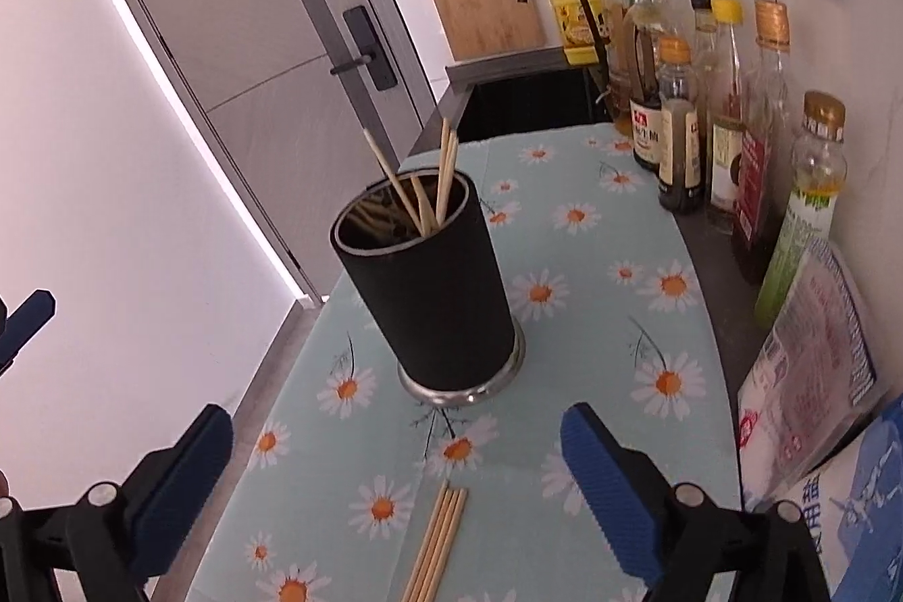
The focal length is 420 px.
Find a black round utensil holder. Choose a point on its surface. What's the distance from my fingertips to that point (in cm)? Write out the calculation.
Where the fingertips would meet: at (398, 410), depth ≈ 12.9 cm
Black round utensil holder: at (433, 294), depth ≈ 26.9 cm
Forward = object depth - fingertip depth = 26.9 - 12.9 = 14.0 cm
Right of the fingertips ≈ 2.4 cm
Down from the fingertips ≈ -3.7 cm
Straight-line distance = √(forward² + right² + down²) = √(14.0² + 2.4² + (-3.7)²) = 14.7 cm
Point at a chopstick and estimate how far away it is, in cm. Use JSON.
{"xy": [444, 538], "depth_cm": 25.7}
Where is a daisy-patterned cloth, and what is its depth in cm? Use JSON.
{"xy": [294, 596], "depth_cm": 25.5}
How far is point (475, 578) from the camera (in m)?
0.228
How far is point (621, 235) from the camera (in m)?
0.402
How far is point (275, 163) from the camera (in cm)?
148.8
